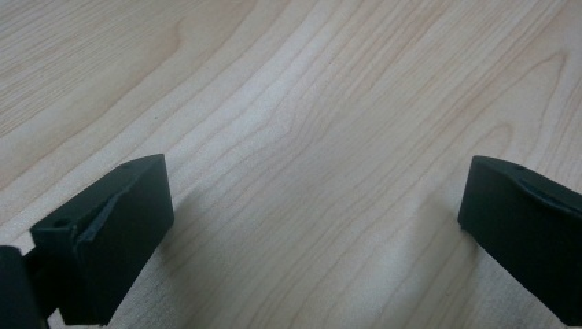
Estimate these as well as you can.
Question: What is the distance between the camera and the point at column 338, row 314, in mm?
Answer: 88mm

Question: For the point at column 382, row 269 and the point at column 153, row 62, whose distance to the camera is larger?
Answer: The point at column 153, row 62

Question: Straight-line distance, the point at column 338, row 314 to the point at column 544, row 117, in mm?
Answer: 111mm

